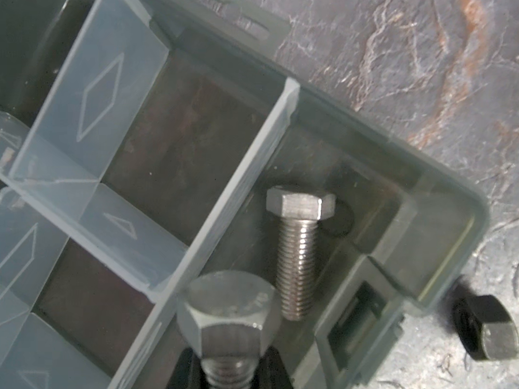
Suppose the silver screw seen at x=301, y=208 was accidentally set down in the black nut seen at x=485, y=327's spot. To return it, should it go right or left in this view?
left
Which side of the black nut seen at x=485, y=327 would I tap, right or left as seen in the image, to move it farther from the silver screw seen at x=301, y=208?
left
